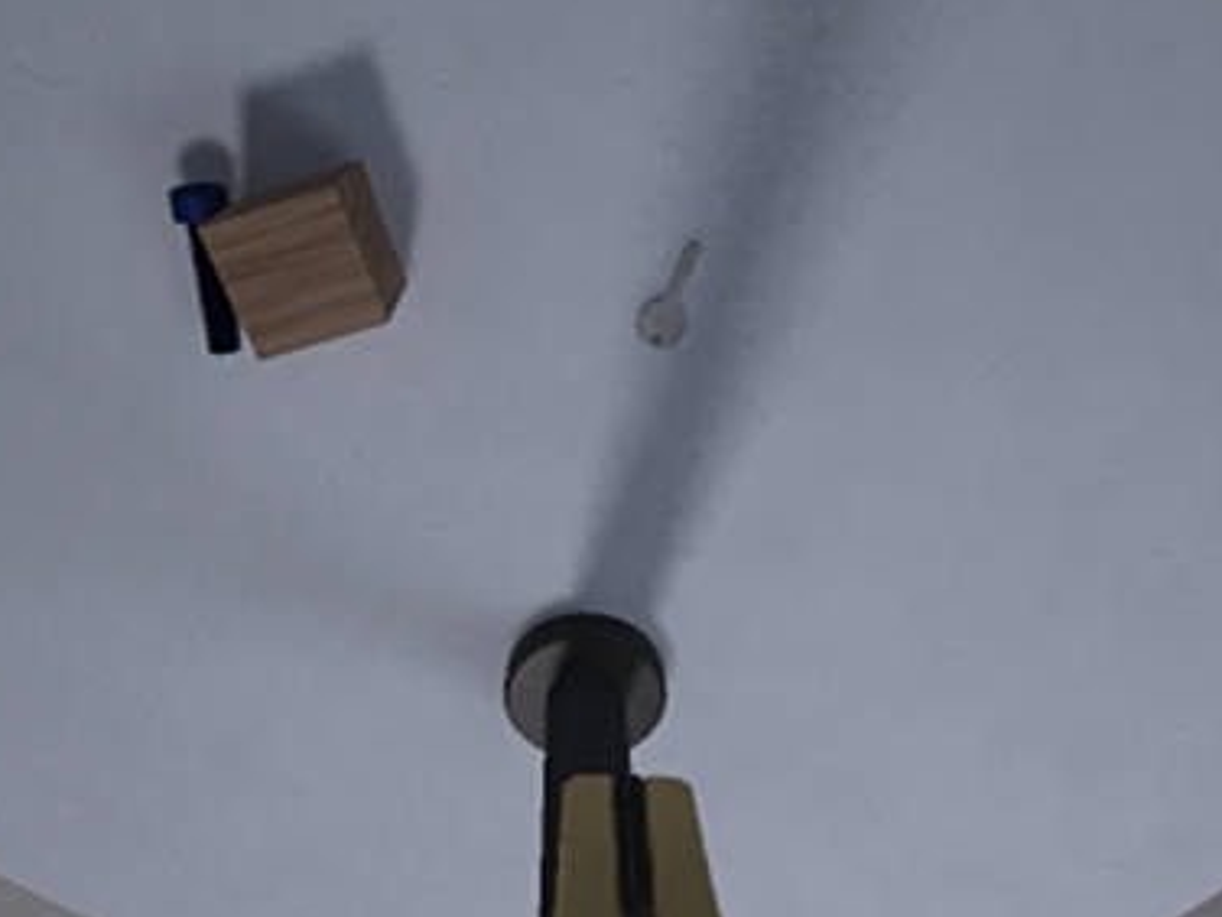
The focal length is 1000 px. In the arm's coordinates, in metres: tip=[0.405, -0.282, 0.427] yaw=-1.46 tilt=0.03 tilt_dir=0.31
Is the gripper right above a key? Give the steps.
Key: at (667, 307)
Spot straight below the gripper: (585, 214)
Gap right in the picture ≈ 0.039 m
Gap up in the picture ≈ -0.041 m
Picture right, in the arm's axes = (cos(yaw), sin(yaw)) = (cos(-1.46), sin(-1.46)) = (0.111, -0.994)
Picture up, in the arm's axes = (-sin(yaw), cos(yaw)) = (0.994, 0.111)
Move = gap right × picture right + gap up × picture up = 0.039 × (0.111, -0.994) + (-0.041) × (0.994, 0.111) = (-0.036, -0.043) m
Goal = tip + move = (0.405, -0.282) + (-0.036, -0.043) = (0.369, -0.325) m
Length of the move = √((-0.036)² + (-0.043)²) = 0.056 m
Lined up (within 0.02 m)? 0.056 ≥ 0.02, so no
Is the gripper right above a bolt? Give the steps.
Bolt: at (209, 291)
Spot straight below the gripper: (585, 214)
Gap right in the picture ≈ -0.167 m
Gap up in the picture ≈ -0.031 m
Picture right, in the arm's axes = (cos(yaw), sin(yaw)) = (cos(-1.46), sin(-1.46)) = (0.111, -0.994)
Picture up, in the arm's axes = (-sin(yaw), cos(yaw)) = (0.994, 0.111)
Move = gap right × picture right + gap up × picture up = -0.167 × (0.111, -0.994) + (-0.031) × (0.994, 0.111) = (-0.049, 0.163) m
Goal = tip + move = (0.405, -0.282) + (-0.049, 0.163) = (0.356, -0.119) m
Length of the move = √((-0.049)² + 0.163²) = 0.170 m
Lined up (within 0.02 m)? 0.170 ≥ 0.02, so no
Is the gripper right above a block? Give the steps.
Block: at (307, 261)
Spot straight below the gripper: (585, 214)
Gap right in the picture ≈ -0.111 m
Gap up in the picture ≈ -0.007 m
Picture right, in the arm's axes = (cos(yaw), sin(yaw)) = (cos(-1.46), sin(-1.46)) = (0.111, -0.994)
Picture up, in the arm's axes = (-sin(yaw), cos(yaw)) = (0.994, 0.111)
Move = gap right × picture right + gap up × picture up = -0.111 × (0.111, -0.994) + (-0.007) × (0.994, 0.111) = (-0.019, 0.110) m
Goal = tip + move = (0.405, -0.282) + (-0.019, 0.110) = (0.386, -0.172) m
Length of the move = √((-0.019)² + 0.110²) = 0.112 m
Lined up (within 0.02 m)? 0.112 ≥ 0.02, so no
